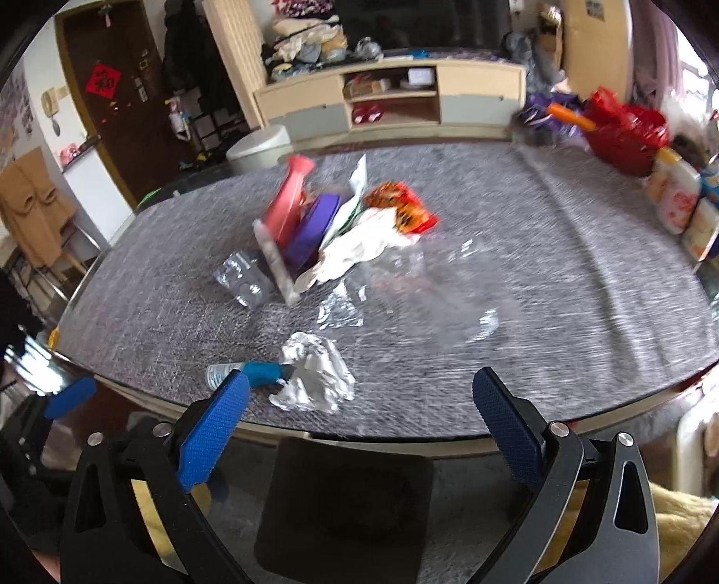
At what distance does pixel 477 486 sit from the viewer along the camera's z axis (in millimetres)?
385

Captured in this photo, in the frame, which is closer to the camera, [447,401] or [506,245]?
[447,401]

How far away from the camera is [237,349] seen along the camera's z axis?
20.6 centimetres

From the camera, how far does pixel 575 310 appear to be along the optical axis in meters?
0.170

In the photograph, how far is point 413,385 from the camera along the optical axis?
0.543ft

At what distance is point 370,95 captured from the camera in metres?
1.216

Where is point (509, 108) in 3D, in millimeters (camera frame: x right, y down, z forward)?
(804, -1003, 1062)

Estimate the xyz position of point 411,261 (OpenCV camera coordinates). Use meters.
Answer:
(0.045, -0.029, 0.232)

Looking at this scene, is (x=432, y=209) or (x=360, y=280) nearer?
(x=360, y=280)

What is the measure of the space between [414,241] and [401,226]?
0.026m

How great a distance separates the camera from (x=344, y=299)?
0.219 metres

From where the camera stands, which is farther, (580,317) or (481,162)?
(481,162)

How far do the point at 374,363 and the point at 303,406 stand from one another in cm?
5.5

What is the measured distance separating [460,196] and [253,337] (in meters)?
0.255

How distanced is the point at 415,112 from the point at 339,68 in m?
0.524

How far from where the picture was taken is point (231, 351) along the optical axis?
0.206 meters

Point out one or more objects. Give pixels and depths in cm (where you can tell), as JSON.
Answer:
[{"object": "orange wrapper", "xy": [400, 207], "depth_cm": 22.3}, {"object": "small blue-capped bottle", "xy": [252, 373]}, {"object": "crumpled white tissue", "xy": [315, 378], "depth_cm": 17.9}, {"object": "dark bin", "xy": [342, 503], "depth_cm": 24.4}]

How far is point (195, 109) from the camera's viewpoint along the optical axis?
1478mm
